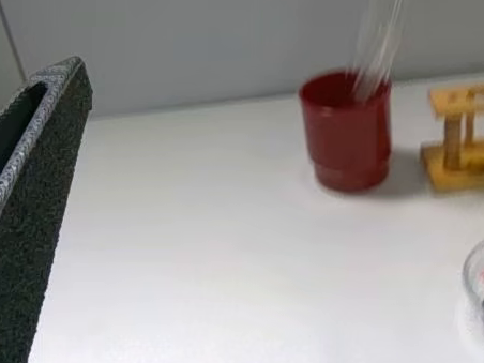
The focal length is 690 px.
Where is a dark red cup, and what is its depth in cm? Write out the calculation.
Position in the image: (346, 123)
Endpoints: (344, 71), (344, 191)
Apparent size = 191 − 71 = 120 px
Physical size ≈ 10.9 cm
Distance from the camera = focal length × physical size ÷ apparent size = 690 × 10.9 ÷ 120 = 62.7 cm
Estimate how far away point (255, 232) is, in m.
0.575
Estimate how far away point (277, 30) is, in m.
0.770
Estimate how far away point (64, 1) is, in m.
0.749
